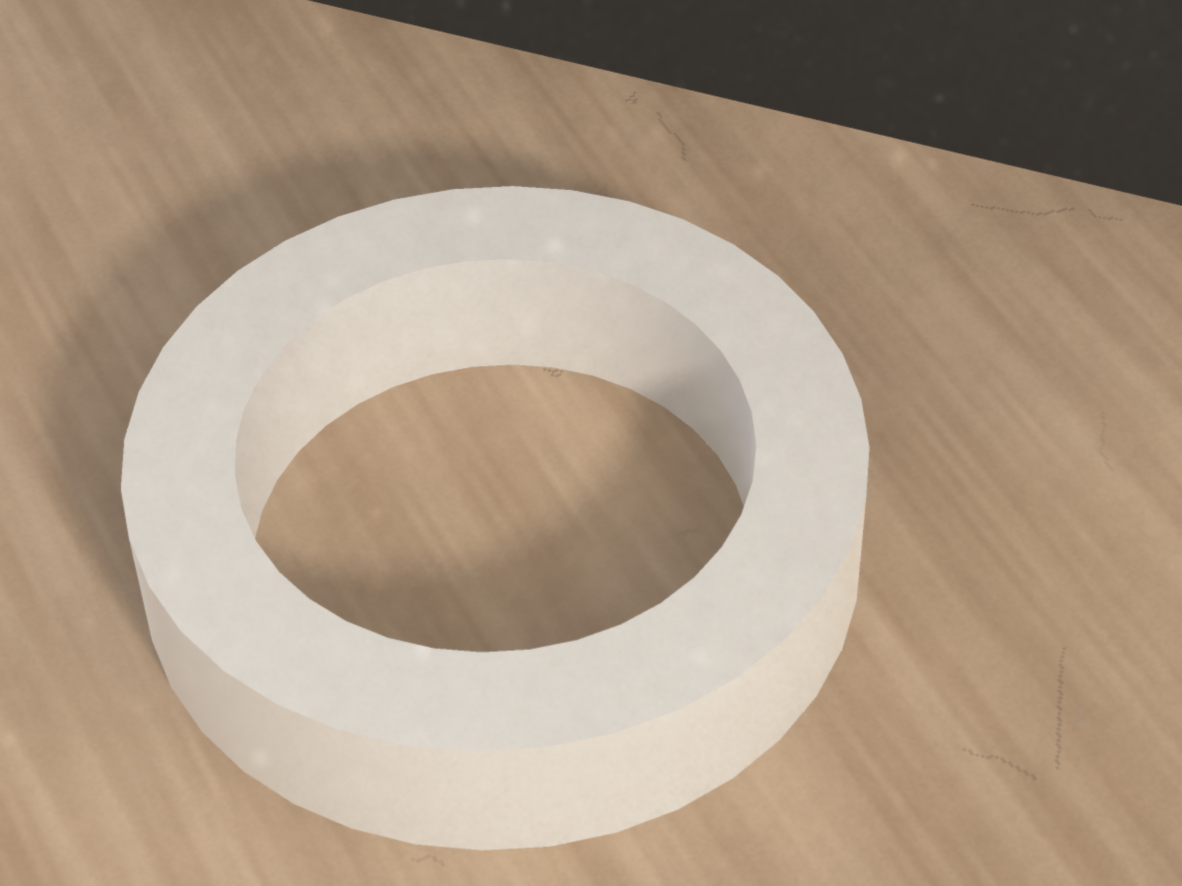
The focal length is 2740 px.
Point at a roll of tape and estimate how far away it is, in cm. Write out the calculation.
Location: (504, 713)
Opposite edges: (121, 492), (861, 543)
Span in pixels = √((861 - 121)² + (543 - 492)²) = 742 px
Actual span ≈ 10.6 cm
Distance = focal length · actual span / span in pixels = 2740 · 10.6 / 742 = 39.1 cm
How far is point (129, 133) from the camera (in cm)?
48.0
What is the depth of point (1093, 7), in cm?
44.1
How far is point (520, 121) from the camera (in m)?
0.481
